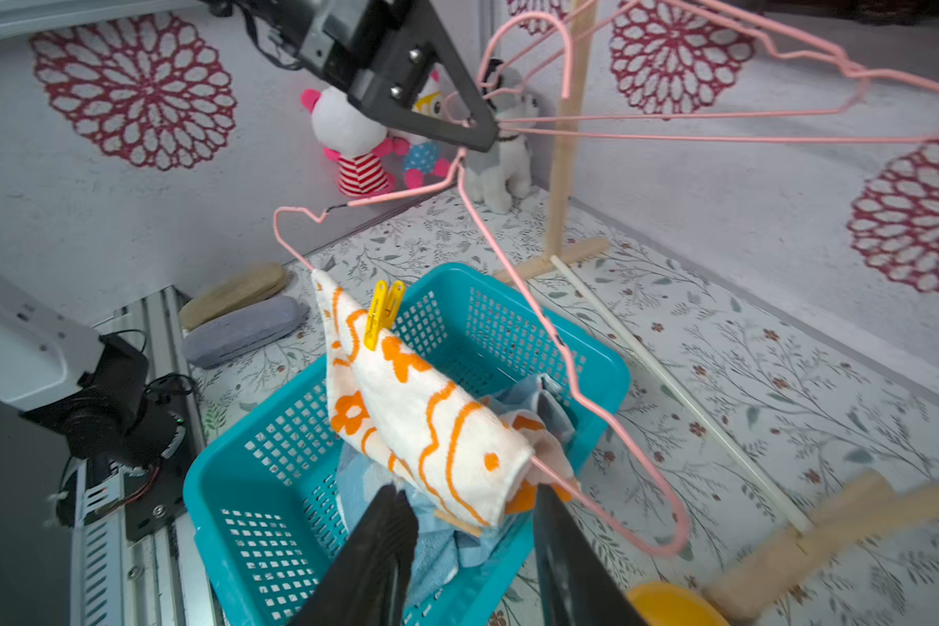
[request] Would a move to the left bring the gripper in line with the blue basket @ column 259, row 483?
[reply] yes
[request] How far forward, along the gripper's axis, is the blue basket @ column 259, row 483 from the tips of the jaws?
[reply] 0.178 metres
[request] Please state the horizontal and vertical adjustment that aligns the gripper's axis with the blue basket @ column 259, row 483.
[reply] 0.212 metres left; 0.220 metres down
